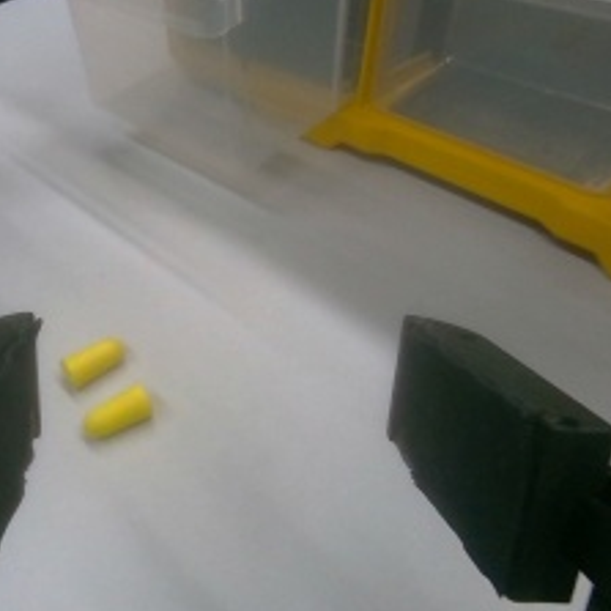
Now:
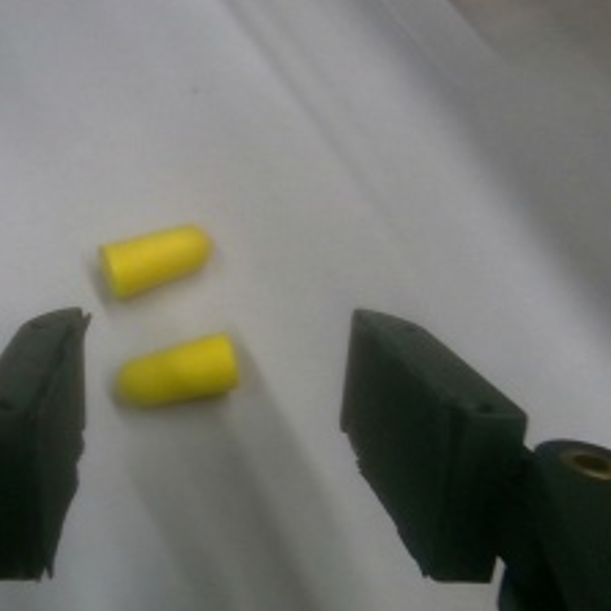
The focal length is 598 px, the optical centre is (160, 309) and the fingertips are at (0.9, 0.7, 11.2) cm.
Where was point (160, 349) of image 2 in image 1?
[106, 409]
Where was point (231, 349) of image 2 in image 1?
[145, 392]
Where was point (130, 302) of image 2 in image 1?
[84, 389]
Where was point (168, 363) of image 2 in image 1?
[107, 407]
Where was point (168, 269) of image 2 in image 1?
[102, 362]
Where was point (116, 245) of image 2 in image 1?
[68, 355]
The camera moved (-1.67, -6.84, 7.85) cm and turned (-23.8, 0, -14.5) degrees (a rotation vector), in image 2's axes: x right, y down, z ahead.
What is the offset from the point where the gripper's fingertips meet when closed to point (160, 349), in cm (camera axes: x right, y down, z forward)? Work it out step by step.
In image 1: (106, 409)
Lens distortion: small
Without the rotation = (106, 409) rotated by (23.8, 0, 14.5) degrees = (113, 142)
Disparity in y = 142 - 349 = -207 px
Pixels from centre = 142 - 309 = -167 px
Depth = (focal length * move down - pixels from centre * move ahead) / disparity = (598 * (-6.84) - (-167) * 7.85) / (-207) = (-4090.32 - (-1310.95)) / (-207) = -2779.37 / (-207) = 13.4 cm
Right of the camera = (x - centre x) * depth / focal length = (160 - 160) * 13.4 / 598 = 0.0 cm
Down from the camera = (y - centre y) * depth / focal length = (349 - 309) * 13.4 / 598 = 0.9 cm
Offset = (right, down, depth) - fingertips = (0.0, 0.9, 13.4) - (0.9, 0.7, 11.2) = (-0.9, 0.2, 2.2) cm
Would the fingertips close on that exact spot? no
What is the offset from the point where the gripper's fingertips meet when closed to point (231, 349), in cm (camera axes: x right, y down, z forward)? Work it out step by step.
In image 1: (145, 392)
Lens distortion: small
Without the rotation = (145, 392) rotated by (23.8, 0, 14.5) degrees = (156, 135)
Disparity in y = 135 - 349 = -214 px
Pixels from centre = 135 - 309 = -174 px
Depth = (focal length * move down - pixels from centre * move ahead) / disparity = (598 * (-6.84) - (-174) * 7.85) / (-214) = (-4090.32 - (-1365.9)) / (-214) = -2724.42 / (-214) = 12.7 cm
Right of the camera = (x - centre x) * depth / focal length = (231 - 160) * 12.7 / 598 = 1.5 cm
Down from the camera = (y - centre y) * depth / focal length = (349 - 309) * 12.7 / 598 = 0.8 cm
Offset = (right, down, depth) - fingertips = (1.5, 0.8, 12.7) - (0.9, 0.7, 11.2) = (0.6, 0.1, 1.5) cm
Would the fingertips close on that exact spot? maybe
